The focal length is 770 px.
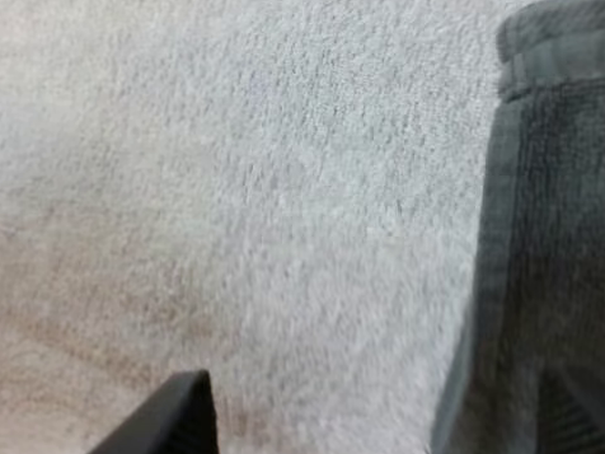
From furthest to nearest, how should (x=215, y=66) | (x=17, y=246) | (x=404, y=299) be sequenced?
(x=17, y=246), (x=215, y=66), (x=404, y=299)

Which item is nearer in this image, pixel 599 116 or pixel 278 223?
pixel 599 116

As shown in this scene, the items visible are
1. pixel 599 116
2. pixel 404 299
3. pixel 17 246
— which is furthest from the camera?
pixel 17 246

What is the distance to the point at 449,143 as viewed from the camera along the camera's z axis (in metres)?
0.248

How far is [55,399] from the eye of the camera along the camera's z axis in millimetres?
378

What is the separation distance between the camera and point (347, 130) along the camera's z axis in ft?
0.907

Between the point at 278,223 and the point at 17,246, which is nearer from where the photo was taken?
the point at 278,223

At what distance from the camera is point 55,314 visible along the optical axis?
0.385 meters

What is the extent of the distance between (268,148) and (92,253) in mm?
118

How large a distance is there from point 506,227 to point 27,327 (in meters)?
0.272

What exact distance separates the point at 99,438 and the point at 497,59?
24.0 centimetres

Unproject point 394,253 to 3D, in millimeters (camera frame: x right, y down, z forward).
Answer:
(31, 9, 258)

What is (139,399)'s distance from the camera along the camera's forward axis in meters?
0.338

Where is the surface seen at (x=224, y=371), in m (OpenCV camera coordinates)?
(-0.031, 0.057, 0.306)

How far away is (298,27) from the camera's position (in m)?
0.297

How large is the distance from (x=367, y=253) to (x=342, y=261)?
0.037 ft

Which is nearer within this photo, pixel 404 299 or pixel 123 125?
pixel 404 299

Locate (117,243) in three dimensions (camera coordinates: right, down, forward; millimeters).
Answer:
(-85, 8, 359)

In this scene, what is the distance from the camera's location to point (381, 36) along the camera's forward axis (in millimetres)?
270

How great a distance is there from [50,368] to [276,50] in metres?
0.195

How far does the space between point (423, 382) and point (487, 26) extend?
11.4 centimetres

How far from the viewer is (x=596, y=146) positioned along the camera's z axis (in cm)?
20.4

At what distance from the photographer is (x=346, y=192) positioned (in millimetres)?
274
